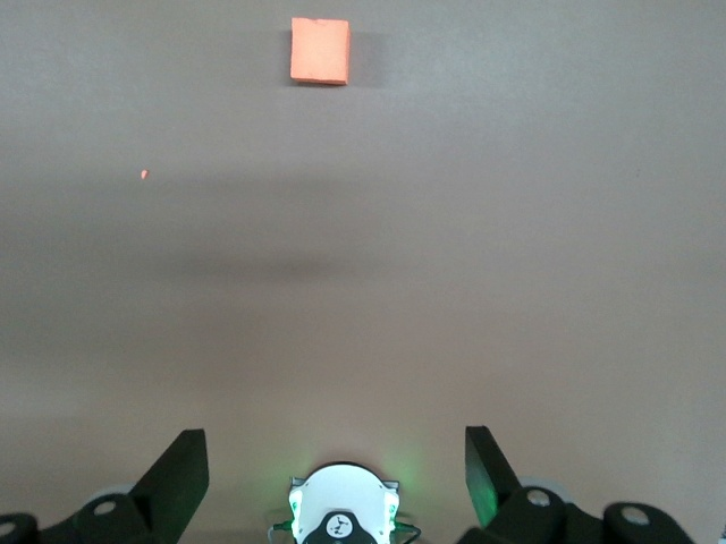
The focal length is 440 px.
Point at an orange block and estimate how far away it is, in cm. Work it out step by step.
Location: (320, 50)
Edge pixels: (291, 50), (350, 53)
Apparent size = sqrt((350 - 291)^2 + (53 - 50)^2) = 59 px
Real size: about 6.7 cm
Depth = focal length * real size / apparent size = 440 * 6.7 / 59 = 50.0 cm
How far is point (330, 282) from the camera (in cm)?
63.2
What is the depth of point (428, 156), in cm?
56.9
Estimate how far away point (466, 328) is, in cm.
65.1
